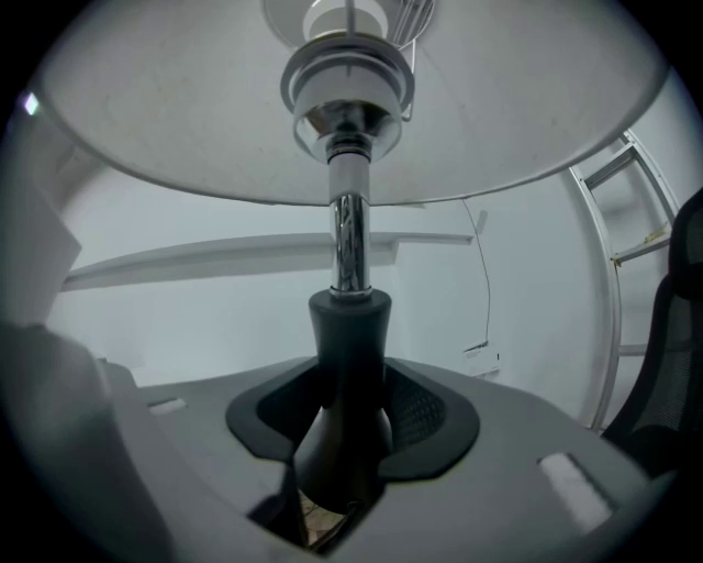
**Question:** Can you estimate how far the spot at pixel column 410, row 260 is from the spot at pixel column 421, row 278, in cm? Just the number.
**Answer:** 13.3

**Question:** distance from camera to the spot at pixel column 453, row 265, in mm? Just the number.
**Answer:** 1017

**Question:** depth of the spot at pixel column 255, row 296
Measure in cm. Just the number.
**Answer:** 79.4

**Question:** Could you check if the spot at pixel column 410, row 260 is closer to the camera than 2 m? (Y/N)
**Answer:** Y.

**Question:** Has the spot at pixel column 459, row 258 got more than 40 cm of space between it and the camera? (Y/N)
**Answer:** Y.

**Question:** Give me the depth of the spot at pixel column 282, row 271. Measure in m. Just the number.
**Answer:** 0.852

